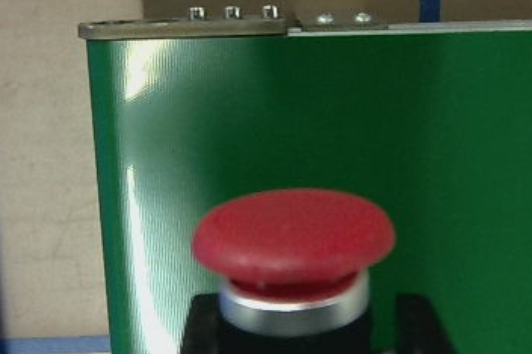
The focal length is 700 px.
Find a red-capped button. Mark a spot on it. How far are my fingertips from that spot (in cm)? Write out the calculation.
Where the fingertips would meet: at (319, 334), depth ≈ 16.0 cm
Red-capped button: at (286, 242), depth ≈ 14.3 cm
Ahead = object depth − fingertip depth = 14.3 − 16.0 = -1.7 cm
Right of the fingertips ≈ -0.8 cm
Down from the fingertips ≈ -2.5 cm
Straight-line distance = √(ahead² + right² + down²) = √((-1.7)² + (-0.8)² + (-2.5)²) = 3.1 cm
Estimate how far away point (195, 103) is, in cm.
27.5
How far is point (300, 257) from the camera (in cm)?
13.7
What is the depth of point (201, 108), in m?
0.275
